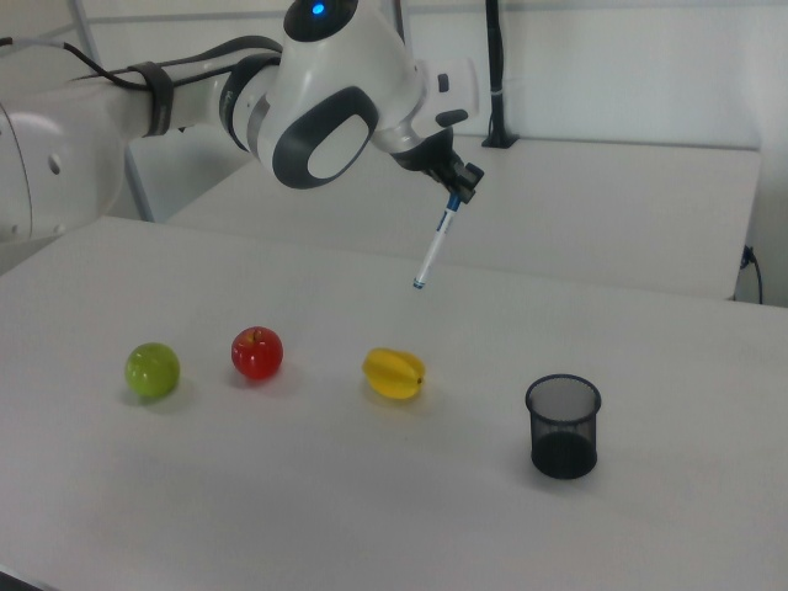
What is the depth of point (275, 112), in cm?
67.3
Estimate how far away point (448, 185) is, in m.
0.888
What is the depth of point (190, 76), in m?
0.701
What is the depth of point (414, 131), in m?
0.760
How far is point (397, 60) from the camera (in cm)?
69.1
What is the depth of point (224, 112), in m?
0.726
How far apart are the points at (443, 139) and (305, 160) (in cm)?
19.3
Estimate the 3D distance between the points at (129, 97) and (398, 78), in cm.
24.2
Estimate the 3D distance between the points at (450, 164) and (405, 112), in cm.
12.0
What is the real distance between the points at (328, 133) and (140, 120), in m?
0.172
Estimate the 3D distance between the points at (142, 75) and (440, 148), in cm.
31.2
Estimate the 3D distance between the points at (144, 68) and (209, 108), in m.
0.073
